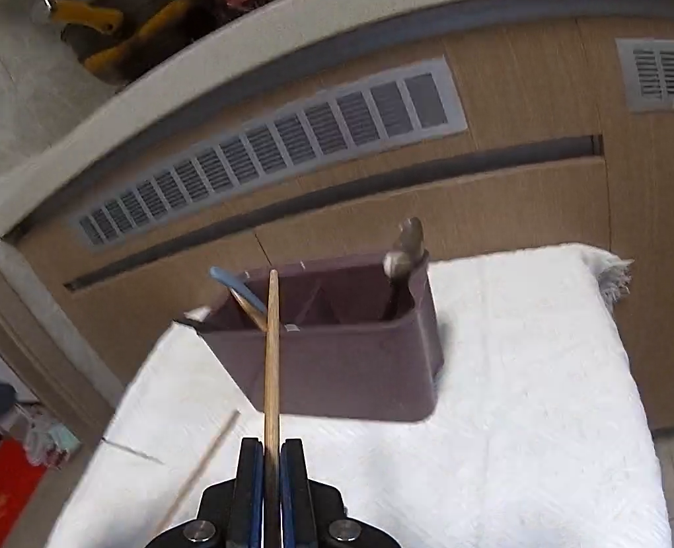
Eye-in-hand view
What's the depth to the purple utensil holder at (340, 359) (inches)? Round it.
11 in.
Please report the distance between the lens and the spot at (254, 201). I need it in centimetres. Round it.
50 cm.
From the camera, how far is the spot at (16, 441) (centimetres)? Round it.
138 cm.
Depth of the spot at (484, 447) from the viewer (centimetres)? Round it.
26 cm.
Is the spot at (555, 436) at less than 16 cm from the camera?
No.
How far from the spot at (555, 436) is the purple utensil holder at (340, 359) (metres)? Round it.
0.17 m.
